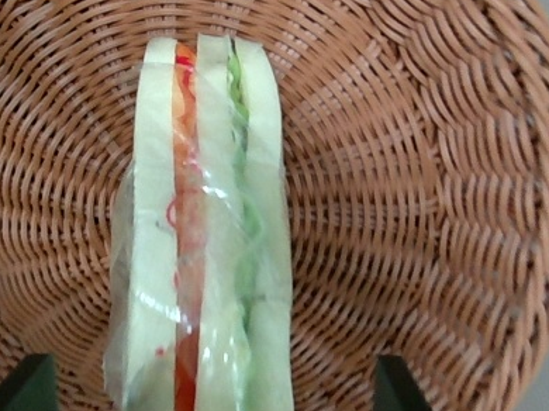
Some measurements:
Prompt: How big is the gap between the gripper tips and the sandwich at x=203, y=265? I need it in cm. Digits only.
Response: 3.4

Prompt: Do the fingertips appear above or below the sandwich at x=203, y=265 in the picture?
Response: below

